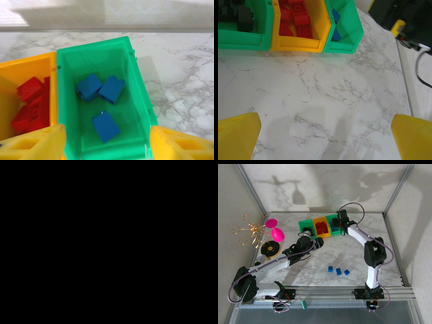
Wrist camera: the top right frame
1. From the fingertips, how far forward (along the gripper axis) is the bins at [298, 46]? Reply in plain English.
That'd be 0.198 meters.
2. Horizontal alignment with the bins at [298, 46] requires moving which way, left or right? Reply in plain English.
Hmm, left.
